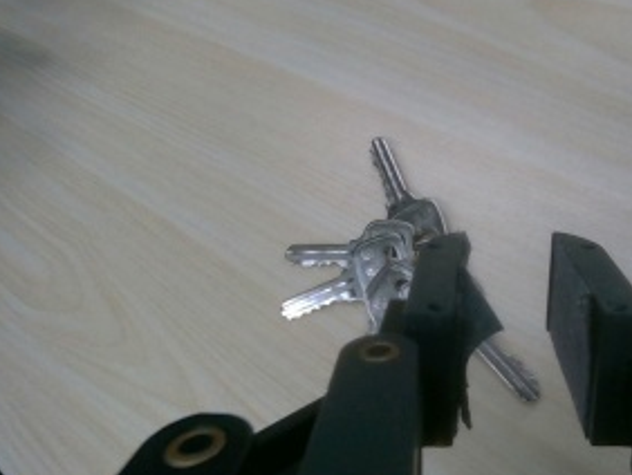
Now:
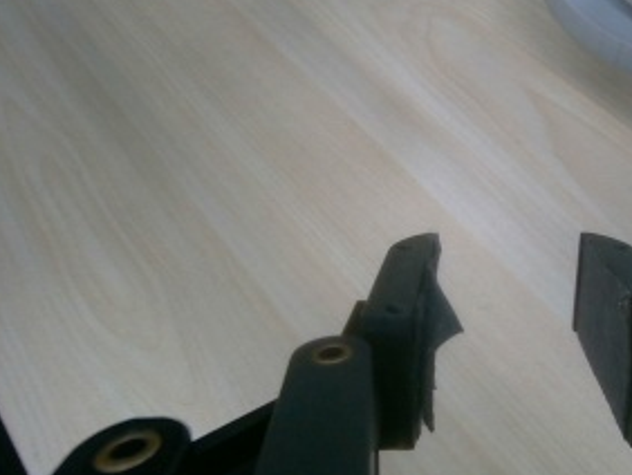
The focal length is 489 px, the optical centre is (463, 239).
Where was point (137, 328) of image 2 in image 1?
[66, 306]
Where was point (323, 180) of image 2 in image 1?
[199, 109]
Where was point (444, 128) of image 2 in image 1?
[297, 16]
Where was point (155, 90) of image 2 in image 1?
[33, 97]
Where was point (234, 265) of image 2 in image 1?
[137, 216]
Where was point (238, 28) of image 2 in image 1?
[91, 12]
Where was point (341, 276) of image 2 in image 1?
[235, 185]
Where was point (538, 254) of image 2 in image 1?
[414, 87]
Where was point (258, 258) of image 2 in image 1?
[158, 201]
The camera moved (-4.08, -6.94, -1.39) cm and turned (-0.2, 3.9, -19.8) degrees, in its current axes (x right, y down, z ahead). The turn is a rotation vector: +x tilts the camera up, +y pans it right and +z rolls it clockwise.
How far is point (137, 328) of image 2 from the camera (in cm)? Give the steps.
In image 1: (66, 306)
Lens distortion: small
With the camera's turn undone = (66, 306) rotated by (0.2, -3.9, 19.8) degrees = (9, 156)
Parallax in y = 156 - 328 = -172 px
Pixels from centre = 156 - 239 = -83 px
Depth = (focal length * move down - pixels from centre * move ahead) / parallax = (489 * (-6.94) - (-83) * (-1.39)) / (-172) = (-3393.66 - 115.37) / (-172) = -3509.03 / (-172) = 20.4 cm
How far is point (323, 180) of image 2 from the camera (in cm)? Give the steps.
In image 1: (199, 109)
Lens distortion: small
With the camera's turn undone = (199, 109) rotated by (0.2, -3.9, 19.8) degrees = (218, 12)
Parallax in y = 12 - 180 = -168 px
Pixels from centre = 12 - 239 = -227 px
Depth = (focal length * move down - pixels from centre * move ahead) / parallax = (489 * (-6.94) - (-227) * (-1.39)) / (-168) = (-3393.66 - 315.53) / (-168) = -3709.19 / (-168) = 22.1 cm
